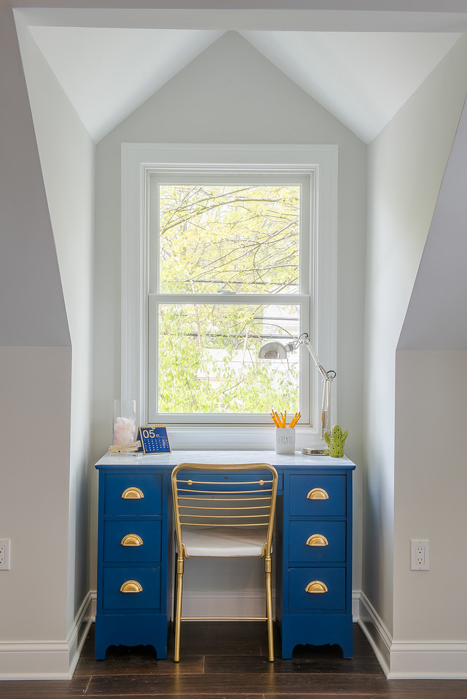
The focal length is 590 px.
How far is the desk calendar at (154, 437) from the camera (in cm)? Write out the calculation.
Edges: (140, 439), (168, 439)
Physical size ≈ 14.0 cm
Size in the image = 168 − 140 = 28 px
Distance from the camera = focal length × physical size / size in the image = 590 × 14.0 / 28 = 295.0 cm
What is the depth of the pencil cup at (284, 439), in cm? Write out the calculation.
Edges: (285, 427), (285, 454)
Physical size ≈ 13.4 cm
Size in the image = 454 − 427 = 27 px
Distance from the camera = focal length × physical size / size in the image = 590 × 13.4 / 27 = 292.8 cm
